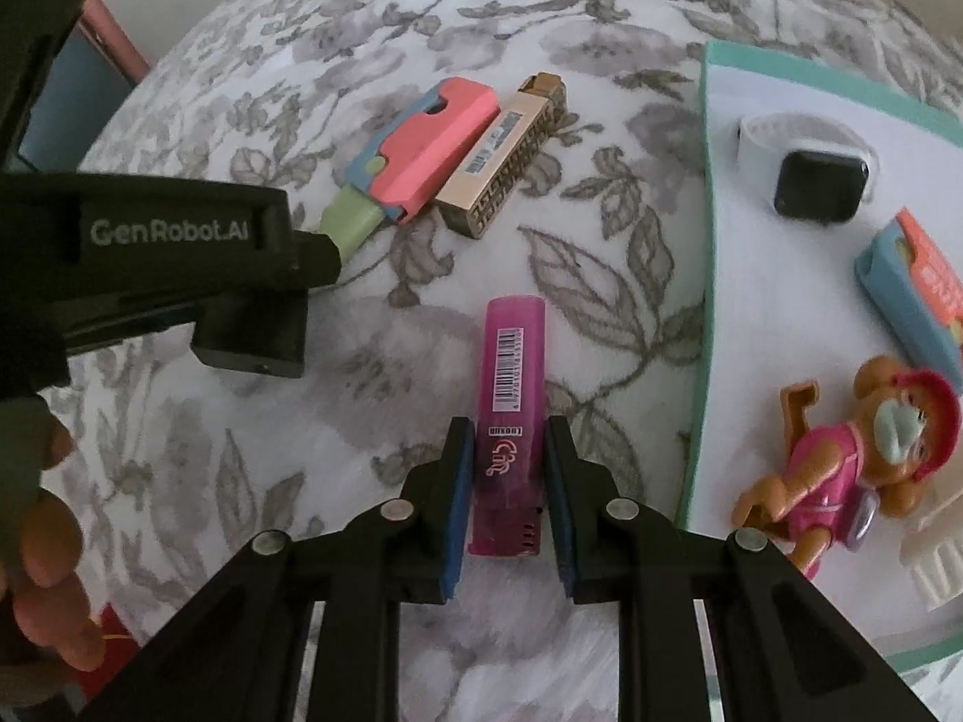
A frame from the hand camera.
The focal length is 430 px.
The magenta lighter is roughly 1.8 cm across.
